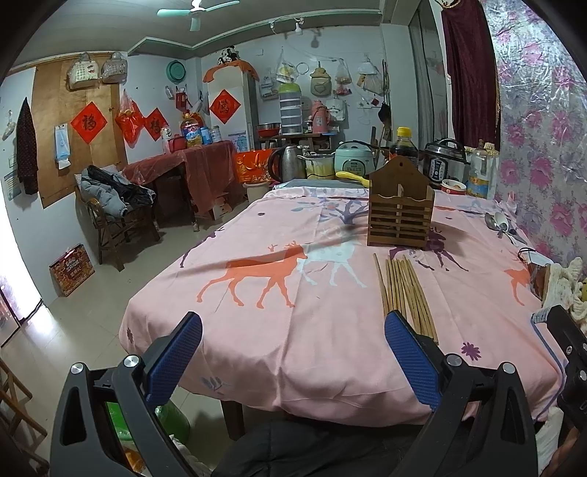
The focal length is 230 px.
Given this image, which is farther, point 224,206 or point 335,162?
point 224,206

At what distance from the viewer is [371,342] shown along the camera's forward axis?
0.267 metres

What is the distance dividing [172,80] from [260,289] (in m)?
3.243

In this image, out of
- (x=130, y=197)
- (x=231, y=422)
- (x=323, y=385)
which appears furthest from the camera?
(x=130, y=197)

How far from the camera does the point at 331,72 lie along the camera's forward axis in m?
1.995

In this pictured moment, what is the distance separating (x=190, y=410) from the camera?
62.5cm

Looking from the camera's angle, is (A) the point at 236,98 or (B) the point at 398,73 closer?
(B) the point at 398,73

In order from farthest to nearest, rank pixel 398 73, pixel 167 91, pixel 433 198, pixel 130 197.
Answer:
pixel 167 91, pixel 398 73, pixel 130 197, pixel 433 198

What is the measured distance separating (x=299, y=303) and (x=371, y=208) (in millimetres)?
255

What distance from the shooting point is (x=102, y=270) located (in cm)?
146.6

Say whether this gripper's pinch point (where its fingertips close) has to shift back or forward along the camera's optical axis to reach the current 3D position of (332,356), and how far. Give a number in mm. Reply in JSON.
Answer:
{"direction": "forward", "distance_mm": 125}

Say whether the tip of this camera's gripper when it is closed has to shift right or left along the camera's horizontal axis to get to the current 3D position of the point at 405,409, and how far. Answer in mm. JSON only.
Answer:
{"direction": "right", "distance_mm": 123}

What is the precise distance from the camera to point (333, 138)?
2413mm

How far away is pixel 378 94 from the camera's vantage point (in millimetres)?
1989

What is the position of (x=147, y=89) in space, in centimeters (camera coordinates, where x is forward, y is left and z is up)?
(173.4, 174.8, 190.4)

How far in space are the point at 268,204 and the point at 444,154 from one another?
2.988 ft

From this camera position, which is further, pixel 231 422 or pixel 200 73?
pixel 200 73

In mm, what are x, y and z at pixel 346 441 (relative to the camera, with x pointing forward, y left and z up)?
(203, -66, -241)

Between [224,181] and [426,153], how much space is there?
1797 mm

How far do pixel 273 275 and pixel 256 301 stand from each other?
75 mm

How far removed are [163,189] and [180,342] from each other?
2440 mm

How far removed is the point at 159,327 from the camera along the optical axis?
31.5 centimetres

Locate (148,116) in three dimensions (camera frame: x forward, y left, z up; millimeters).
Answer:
(1894, 1718, 1575)

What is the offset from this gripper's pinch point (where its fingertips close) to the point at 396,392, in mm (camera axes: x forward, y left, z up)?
(65, -114, -124)

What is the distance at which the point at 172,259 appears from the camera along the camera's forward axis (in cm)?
155.4

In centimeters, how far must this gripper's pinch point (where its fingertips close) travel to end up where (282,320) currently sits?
19.9

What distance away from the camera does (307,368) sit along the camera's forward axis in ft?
0.794
